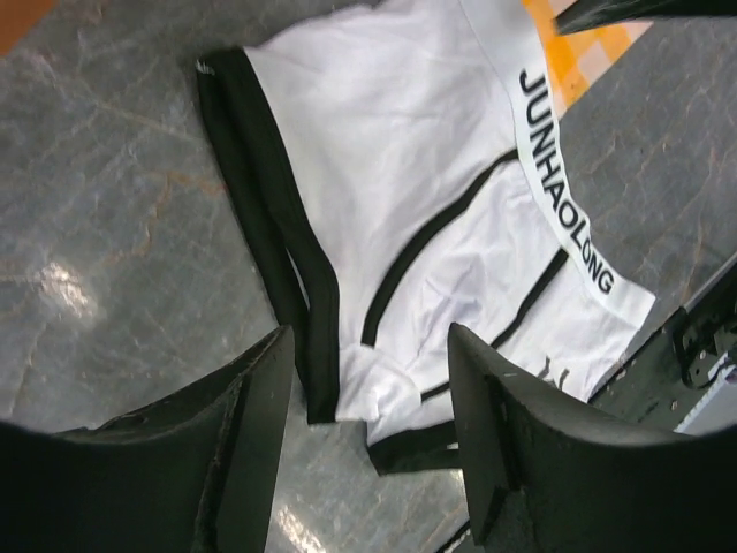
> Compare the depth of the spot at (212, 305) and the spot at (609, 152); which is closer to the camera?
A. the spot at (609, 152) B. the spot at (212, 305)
B.
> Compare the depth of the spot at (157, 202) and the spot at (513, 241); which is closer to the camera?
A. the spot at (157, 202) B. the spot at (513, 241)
A.
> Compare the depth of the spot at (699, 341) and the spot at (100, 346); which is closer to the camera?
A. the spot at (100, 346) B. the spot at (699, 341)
A.
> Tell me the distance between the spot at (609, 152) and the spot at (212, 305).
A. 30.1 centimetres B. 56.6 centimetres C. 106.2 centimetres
A.
